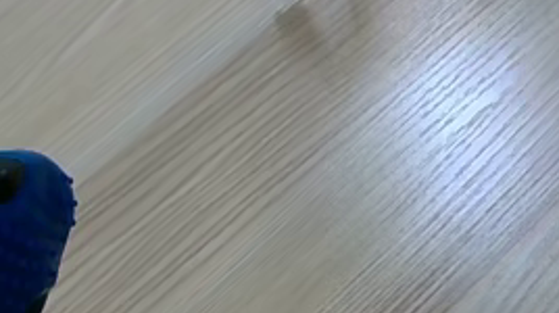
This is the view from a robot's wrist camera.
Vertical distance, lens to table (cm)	28.1
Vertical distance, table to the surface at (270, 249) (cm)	0.0
